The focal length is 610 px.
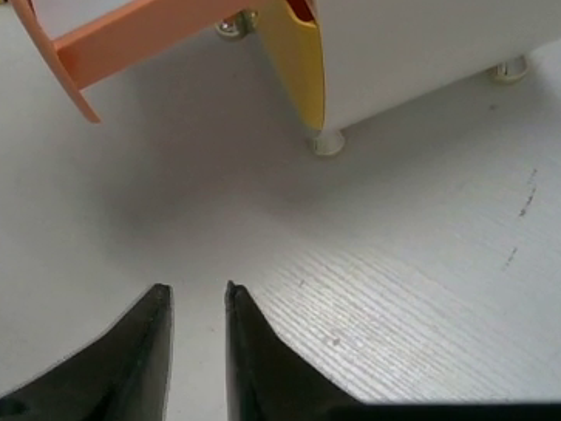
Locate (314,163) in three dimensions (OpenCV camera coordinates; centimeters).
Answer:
(2.2, -3.1, 40.6)

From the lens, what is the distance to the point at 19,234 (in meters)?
0.41

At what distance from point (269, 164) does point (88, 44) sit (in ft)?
0.67

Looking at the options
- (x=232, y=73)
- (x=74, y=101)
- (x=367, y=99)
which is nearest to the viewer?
(x=74, y=101)

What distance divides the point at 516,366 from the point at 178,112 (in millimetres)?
271

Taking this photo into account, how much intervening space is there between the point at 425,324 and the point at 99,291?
20.5 centimetres

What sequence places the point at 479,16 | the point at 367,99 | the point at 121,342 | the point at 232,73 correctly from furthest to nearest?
the point at 232,73
the point at 367,99
the point at 479,16
the point at 121,342

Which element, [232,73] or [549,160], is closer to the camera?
[549,160]

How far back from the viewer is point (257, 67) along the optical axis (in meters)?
0.44

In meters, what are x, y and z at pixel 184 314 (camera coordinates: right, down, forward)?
(-0.061, 0.066, 0.375)

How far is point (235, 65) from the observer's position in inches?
17.35

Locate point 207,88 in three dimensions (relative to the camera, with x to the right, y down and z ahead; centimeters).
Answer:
(-5.3, -8.7, 43.6)

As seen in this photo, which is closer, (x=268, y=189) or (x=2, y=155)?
(x=268, y=189)

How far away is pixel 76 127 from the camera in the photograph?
0.43 m

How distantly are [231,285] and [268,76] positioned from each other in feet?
0.56

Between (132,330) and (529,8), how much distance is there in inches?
9.61

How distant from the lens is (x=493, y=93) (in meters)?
0.41

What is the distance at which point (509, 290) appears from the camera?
36.3 centimetres

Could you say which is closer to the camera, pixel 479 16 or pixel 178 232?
pixel 479 16

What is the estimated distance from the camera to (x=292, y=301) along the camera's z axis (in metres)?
0.37

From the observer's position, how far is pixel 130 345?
100 mm

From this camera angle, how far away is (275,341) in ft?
0.36

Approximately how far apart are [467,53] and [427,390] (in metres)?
0.18
